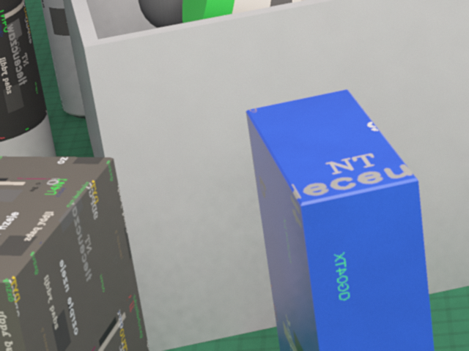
Check: pixel column 369, row 306 nearer than 30 centimeters to camera? True or false? False
Which of pixel column 310, row 23 and pixel column 94, row 248 is at the greater distance from the camera? Use a full sentence. Given pixel column 310, row 23 and pixel column 94, row 248, the farther one from the lens is pixel column 310, row 23.
Pixel column 182, row 319 — depth? Use a full sentence. The range from the camera to pixel column 182, row 319 is 77.6 centimeters.
Ranking pixel column 69, row 121 and pixel column 412, row 36 by distance from the camera, which comes out farther? Use a full sentence. Measured from the camera, the farther of pixel column 69, row 121 and pixel column 412, row 36 is pixel column 69, row 121.
How far away does pixel column 17, row 273 sit from the point where this was shot? Use a full sentence. Pixel column 17, row 273 sits 53.1 centimeters from the camera.
